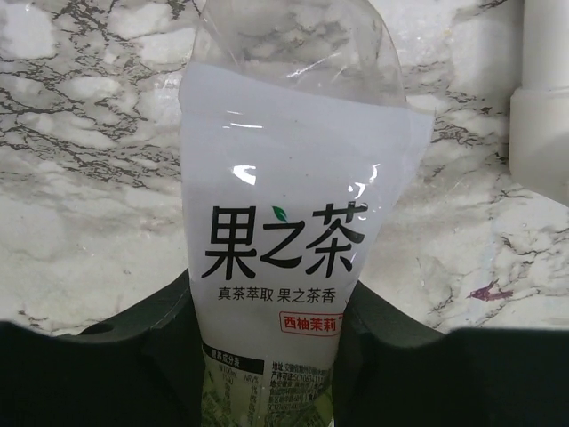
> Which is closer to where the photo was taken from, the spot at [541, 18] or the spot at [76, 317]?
The spot at [541, 18].
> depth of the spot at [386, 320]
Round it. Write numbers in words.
Eight centimetres.
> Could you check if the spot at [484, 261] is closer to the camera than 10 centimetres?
No.
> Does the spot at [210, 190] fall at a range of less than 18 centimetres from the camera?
Yes.
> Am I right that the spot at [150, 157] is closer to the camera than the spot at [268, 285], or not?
No.
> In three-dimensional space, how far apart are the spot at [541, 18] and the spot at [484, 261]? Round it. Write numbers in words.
Twelve centimetres.
